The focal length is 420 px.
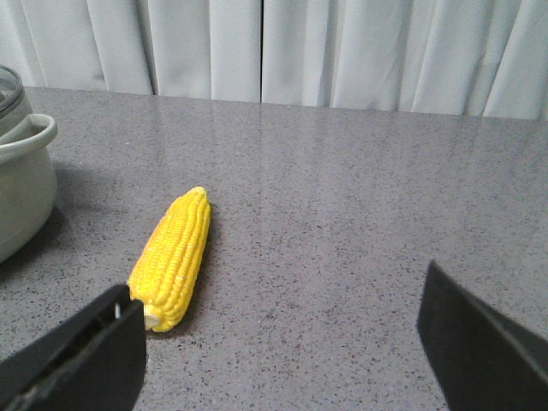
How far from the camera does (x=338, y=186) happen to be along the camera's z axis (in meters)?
0.530

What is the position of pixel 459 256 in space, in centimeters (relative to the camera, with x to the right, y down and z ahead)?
(18.7, 6.0, 42.2)

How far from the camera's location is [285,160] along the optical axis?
58.4 cm

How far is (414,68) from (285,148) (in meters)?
0.280

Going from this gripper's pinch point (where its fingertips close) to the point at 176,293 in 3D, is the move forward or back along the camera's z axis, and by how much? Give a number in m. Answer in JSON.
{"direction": "forward", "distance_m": 0.202}

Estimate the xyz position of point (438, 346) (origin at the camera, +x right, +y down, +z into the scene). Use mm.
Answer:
(41, 37, 104)

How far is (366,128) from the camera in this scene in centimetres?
68.5

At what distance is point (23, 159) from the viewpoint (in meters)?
0.370

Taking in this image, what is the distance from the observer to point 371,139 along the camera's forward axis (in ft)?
2.134

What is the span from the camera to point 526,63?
2.255ft

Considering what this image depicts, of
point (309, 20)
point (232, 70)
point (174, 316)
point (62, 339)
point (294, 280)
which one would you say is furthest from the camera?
point (232, 70)

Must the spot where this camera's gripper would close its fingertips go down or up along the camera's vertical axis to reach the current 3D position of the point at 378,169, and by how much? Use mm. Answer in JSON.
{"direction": "up", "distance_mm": 67}

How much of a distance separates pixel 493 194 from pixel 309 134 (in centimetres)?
27.1

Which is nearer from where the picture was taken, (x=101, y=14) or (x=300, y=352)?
(x=300, y=352)

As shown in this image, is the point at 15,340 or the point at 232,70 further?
the point at 232,70

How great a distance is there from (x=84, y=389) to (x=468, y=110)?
786mm

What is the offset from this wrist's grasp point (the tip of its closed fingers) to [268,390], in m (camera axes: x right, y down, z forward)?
(-0.005, 0.104, 0.180)

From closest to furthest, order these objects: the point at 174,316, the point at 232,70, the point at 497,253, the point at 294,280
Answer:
the point at 174,316 < the point at 294,280 < the point at 497,253 < the point at 232,70

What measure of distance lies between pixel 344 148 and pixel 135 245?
337mm

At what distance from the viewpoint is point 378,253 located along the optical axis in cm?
42.2

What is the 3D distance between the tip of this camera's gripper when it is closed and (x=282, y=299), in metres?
0.258

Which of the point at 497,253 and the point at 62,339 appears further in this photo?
the point at 497,253

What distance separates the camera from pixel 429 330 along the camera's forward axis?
0.109 m

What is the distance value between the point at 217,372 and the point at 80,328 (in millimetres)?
240

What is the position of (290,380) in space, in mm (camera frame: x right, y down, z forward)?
(14, 132, 303)

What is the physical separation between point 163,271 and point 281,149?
1.079 feet

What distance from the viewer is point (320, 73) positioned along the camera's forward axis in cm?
73.1
